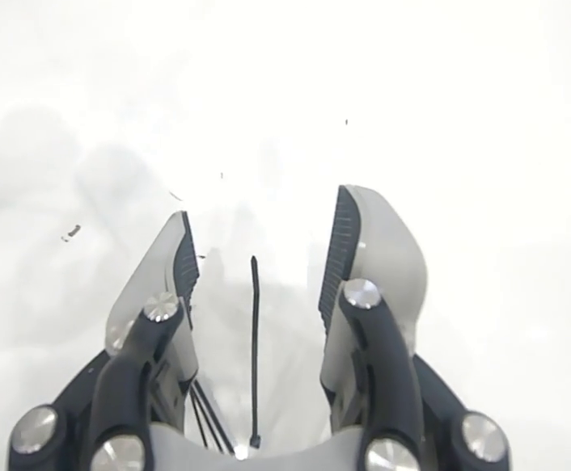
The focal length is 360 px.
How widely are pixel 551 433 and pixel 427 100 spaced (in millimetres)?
169

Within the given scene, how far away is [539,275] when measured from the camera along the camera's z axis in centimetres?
18.5

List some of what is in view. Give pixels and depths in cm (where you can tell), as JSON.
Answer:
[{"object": "thin black zip tie", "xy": [254, 349]}, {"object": "white table", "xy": [478, 54], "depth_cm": 21.0}]

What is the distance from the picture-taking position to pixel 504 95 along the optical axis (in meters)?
0.205

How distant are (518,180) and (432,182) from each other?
43 millimetres

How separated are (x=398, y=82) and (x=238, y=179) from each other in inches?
4.29

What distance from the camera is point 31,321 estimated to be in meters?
0.183

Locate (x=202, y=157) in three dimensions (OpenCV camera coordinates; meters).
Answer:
(-0.048, -0.045, 0.201)

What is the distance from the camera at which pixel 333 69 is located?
0.693 ft

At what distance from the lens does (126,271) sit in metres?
0.188

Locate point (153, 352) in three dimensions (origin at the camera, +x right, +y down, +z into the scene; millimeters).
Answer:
(-27, 23, 72)

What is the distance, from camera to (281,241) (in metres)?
0.190

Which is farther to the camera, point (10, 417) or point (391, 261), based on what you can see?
point (10, 417)

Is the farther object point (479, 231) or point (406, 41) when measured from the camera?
point (406, 41)

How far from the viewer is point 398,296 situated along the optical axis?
0.274 feet

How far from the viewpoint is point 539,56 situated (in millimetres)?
209

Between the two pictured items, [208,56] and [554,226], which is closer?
[554,226]

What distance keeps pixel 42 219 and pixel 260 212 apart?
0.125 m
